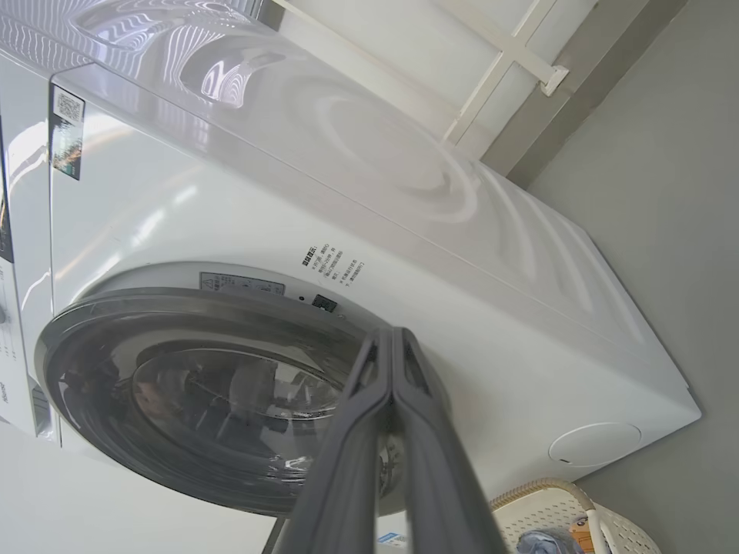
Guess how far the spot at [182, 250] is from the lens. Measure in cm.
30.3
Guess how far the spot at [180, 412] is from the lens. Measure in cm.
51.4
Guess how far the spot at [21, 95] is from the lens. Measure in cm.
25.6
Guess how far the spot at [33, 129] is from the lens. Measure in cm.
27.0
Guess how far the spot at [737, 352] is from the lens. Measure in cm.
41.0
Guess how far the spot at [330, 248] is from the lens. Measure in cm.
28.9
